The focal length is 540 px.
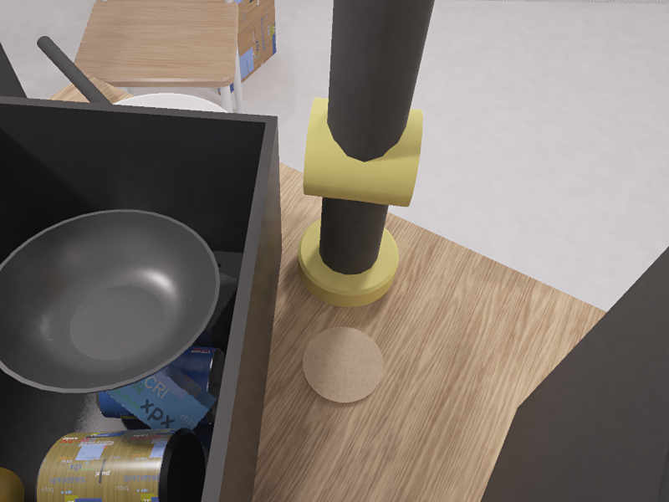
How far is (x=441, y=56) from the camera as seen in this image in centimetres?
238.9

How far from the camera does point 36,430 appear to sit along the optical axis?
1.794 ft

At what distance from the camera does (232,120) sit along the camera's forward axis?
51.5 cm

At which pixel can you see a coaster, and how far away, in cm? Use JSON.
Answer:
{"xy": [343, 365], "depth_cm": 60.7}

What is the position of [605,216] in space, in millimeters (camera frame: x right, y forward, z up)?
(943, 1887, 121)

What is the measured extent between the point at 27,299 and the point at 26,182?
0.710ft

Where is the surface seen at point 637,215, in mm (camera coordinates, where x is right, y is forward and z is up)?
(1063, 1898, 125)

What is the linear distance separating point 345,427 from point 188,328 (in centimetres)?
22.1

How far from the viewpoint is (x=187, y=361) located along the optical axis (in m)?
0.523

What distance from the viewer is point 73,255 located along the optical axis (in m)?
0.472

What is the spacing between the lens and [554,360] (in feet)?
2.069

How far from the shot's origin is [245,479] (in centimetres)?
45.2

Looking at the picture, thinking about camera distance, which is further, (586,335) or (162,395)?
(162,395)

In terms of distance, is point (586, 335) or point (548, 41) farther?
point (548, 41)

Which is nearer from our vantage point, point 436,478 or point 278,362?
point 436,478

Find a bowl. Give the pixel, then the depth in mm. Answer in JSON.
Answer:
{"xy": [104, 300], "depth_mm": 468}

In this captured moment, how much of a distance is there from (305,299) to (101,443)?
0.959 feet

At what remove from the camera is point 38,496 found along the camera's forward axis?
1.346ft

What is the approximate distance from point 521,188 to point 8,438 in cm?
176.7
